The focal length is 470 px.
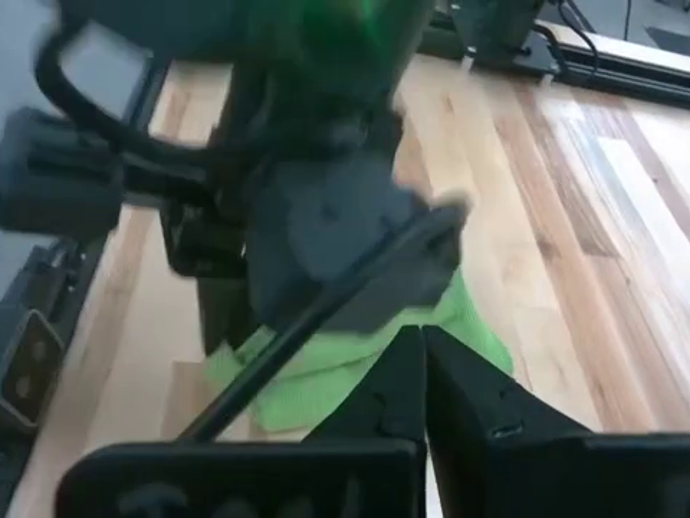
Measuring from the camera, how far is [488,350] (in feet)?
1.006

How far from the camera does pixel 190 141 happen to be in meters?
0.380

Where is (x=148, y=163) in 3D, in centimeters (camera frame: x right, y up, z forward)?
(-6.2, 3.0, 15.1)

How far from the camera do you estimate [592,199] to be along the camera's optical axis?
447mm

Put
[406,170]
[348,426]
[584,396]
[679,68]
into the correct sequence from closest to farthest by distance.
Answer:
[348,426] → [584,396] → [406,170] → [679,68]

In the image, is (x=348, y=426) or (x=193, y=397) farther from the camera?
(x=193, y=397)

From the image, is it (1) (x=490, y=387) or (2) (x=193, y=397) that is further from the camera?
(2) (x=193, y=397)

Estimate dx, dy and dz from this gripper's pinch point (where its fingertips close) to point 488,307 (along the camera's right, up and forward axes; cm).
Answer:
(8.9, -1.7, 23.2)

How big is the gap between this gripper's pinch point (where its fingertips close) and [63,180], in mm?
110

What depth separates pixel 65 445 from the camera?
23.2 centimetres

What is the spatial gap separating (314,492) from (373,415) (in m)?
0.029

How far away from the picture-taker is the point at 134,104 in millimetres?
395

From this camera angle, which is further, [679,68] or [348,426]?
[679,68]

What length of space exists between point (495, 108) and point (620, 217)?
0.587ft

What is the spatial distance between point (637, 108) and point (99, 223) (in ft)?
2.189

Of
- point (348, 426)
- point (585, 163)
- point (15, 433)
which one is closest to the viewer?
point (348, 426)

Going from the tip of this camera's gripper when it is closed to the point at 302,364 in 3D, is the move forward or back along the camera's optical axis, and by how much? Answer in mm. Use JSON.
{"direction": "forward", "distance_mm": 165}

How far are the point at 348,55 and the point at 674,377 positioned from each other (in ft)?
1.159

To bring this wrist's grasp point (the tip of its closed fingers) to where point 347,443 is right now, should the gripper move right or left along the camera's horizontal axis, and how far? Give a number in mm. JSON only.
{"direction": "left", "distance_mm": 17}

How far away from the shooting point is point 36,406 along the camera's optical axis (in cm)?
22.2

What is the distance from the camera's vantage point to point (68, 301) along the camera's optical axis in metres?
0.277

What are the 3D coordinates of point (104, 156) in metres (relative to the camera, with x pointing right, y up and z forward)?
(-0.072, 0.031, 0.144)

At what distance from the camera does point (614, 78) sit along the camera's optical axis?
0.592 metres

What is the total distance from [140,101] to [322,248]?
341 mm

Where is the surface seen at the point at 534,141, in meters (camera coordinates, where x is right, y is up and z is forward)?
(0.203, 0.125, 0.487)

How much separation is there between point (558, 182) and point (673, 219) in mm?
129

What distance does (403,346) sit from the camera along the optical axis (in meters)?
0.091
